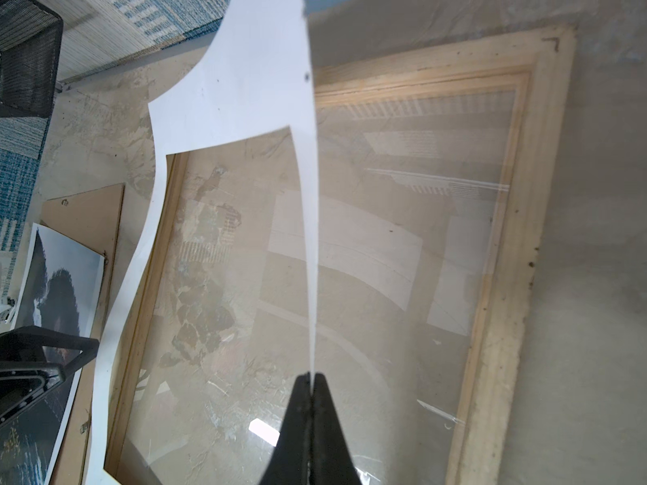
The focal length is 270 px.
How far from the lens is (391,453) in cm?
16.7

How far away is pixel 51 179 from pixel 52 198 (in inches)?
1.65

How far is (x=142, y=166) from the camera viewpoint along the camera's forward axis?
13.62 inches

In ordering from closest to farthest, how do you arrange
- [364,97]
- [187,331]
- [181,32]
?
[364,97], [187,331], [181,32]

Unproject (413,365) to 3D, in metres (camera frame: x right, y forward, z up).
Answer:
(0.054, 0.167, -0.069)

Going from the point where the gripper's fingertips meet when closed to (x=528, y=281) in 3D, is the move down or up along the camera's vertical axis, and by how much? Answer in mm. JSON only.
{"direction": "up", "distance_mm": 32}

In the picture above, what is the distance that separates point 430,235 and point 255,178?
0.515 feet

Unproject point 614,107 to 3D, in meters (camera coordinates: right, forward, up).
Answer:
(0.145, 0.143, 0.063)

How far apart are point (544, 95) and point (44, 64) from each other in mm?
548

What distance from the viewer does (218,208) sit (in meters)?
0.265

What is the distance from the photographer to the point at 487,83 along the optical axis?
0.170 m

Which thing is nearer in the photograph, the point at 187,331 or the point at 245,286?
the point at 245,286

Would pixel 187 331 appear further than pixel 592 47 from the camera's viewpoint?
Yes

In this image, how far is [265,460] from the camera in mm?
205

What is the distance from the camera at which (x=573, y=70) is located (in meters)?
0.153

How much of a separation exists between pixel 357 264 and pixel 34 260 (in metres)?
0.620

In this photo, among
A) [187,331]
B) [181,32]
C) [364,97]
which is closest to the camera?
[364,97]

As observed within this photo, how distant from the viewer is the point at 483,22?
6.92 inches

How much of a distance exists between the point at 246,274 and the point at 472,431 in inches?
7.22

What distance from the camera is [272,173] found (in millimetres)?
238

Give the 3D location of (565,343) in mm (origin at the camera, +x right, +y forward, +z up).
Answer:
(117, 139, -46)

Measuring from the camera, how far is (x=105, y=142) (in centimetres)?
40.9

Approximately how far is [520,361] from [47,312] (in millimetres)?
617

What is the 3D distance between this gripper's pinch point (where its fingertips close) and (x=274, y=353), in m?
0.128

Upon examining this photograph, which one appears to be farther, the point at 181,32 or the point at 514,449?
the point at 181,32

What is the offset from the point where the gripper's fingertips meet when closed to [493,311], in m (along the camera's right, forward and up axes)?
(0.091, 0.047, 0.017)

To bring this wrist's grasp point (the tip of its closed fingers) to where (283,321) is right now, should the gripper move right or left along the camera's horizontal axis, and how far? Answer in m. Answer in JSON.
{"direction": "left", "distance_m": 0.026}
